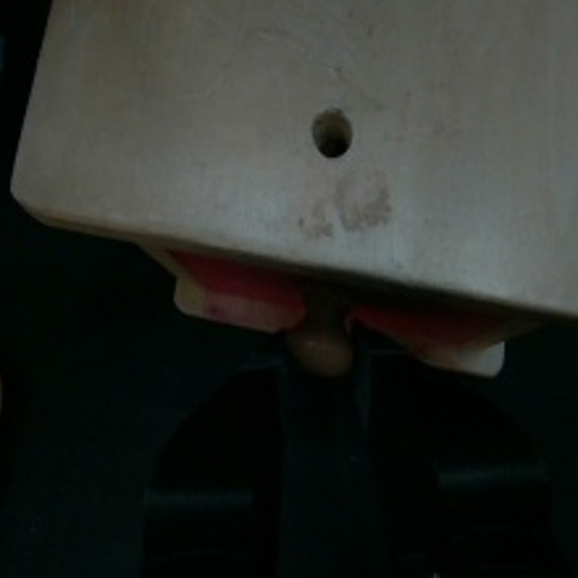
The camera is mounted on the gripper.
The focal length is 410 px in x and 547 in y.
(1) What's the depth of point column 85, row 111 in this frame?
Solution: Around 0.09 m
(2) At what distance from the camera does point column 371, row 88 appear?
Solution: Around 0.09 m
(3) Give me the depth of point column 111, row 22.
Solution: Around 0.10 m
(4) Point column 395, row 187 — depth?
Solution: Around 0.09 m
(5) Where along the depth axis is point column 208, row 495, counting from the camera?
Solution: Around 0.07 m
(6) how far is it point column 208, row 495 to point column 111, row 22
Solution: Around 0.08 m
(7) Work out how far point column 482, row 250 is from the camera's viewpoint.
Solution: Around 0.08 m
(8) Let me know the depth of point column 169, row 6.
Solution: Around 0.10 m
